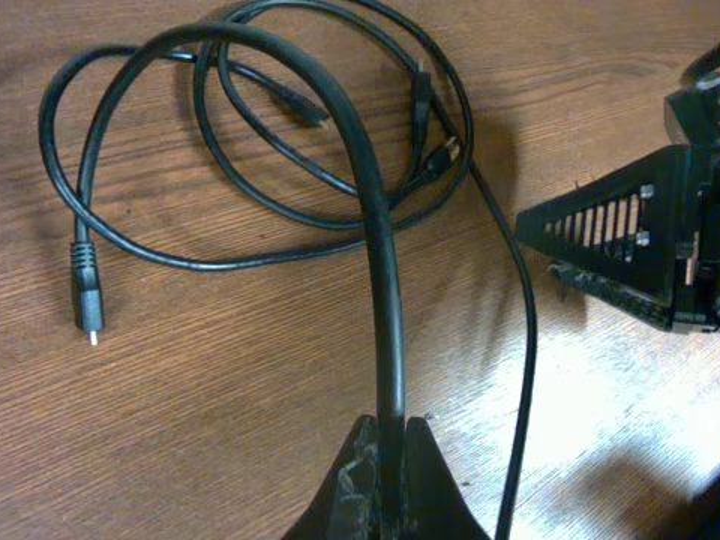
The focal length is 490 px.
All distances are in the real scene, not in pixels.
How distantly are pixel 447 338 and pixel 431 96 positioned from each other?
0.516 feet

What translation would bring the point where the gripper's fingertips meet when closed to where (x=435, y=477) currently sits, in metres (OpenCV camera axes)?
(0.004, -0.004, -0.027)

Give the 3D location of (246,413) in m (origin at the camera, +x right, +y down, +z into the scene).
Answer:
(-0.056, 0.071, 0.246)

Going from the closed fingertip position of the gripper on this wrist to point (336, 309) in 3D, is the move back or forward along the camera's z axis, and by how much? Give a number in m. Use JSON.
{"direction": "forward", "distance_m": 0.177}

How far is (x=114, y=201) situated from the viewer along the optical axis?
250 millimetres

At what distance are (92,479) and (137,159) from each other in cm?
15.2

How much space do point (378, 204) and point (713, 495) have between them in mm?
387

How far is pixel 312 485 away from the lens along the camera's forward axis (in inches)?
9.77

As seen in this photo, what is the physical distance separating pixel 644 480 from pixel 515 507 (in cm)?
10.6

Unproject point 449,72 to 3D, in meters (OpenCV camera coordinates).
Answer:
(0.061, -0.135, 0.329)

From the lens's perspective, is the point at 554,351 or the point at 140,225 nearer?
the point at 140,225

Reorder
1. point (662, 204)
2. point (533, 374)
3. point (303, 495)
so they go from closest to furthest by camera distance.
1. point (662, 204)
2. point (303, 495)
3. point (533, 374)

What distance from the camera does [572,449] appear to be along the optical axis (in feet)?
0.984

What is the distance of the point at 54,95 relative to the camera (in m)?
0.245

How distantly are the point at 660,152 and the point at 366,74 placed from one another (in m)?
0.184

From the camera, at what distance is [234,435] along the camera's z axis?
0.796 feet

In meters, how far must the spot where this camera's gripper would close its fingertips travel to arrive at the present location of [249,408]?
0.168

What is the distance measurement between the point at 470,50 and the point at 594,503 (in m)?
0.319

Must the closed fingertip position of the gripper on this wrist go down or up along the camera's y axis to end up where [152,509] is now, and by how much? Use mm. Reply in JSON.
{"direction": "down", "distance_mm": 74}

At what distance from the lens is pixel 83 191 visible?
22.8 centimetres

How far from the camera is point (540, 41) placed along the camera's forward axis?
37.1 centimetres

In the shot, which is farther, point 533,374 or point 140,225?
point 533,374

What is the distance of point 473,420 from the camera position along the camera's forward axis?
0.927 feet

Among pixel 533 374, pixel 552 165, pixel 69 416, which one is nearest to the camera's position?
pixel 69 416

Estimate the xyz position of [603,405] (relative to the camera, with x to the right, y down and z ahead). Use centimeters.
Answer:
(16.4, 9.2, 31.5)

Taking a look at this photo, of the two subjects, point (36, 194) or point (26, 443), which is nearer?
point (26, 443)

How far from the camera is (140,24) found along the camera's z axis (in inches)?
10.81
